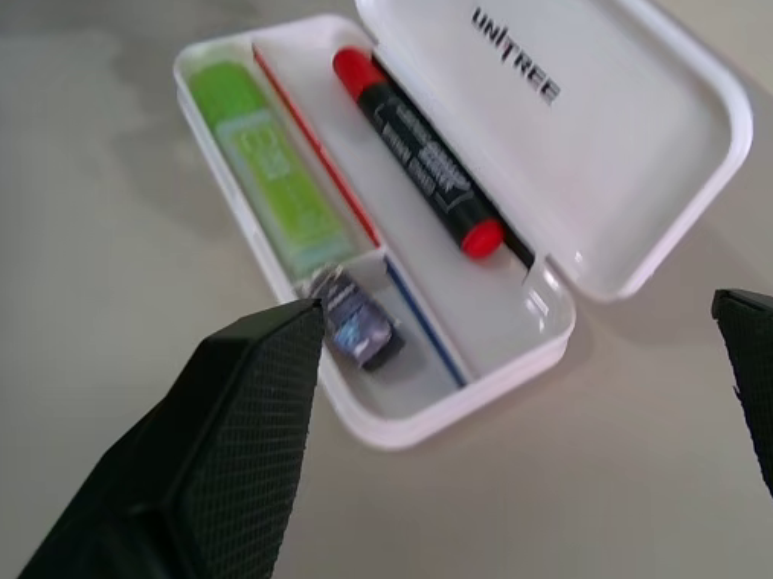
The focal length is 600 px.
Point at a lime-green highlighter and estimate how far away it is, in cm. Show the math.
Location: (304, 227)
Edge pixels: (239, 182), (294, 152)
Size in pixels = √((294 − 239)² + (182 − 152)²) = 63 px
Physical size ≈ 2.3 cm
Distance = focal length × physical size / size in pixels = 600 × 2.3 / 63 = 21.9 cm
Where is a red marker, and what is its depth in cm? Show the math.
Location: (415, 143)
Edge pixels: (399, 164), (438, 135)
Size in pixels = √((438 − 399)² + (164 − 135)²) = 49 px
Physical size ≈ 1.9 cm
Distance = focal length × physical size / size in pixels = 600 × 1.9 / 49 = 23.3 cm
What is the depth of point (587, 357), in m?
0.210
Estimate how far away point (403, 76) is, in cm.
25.8
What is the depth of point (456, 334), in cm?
20.7
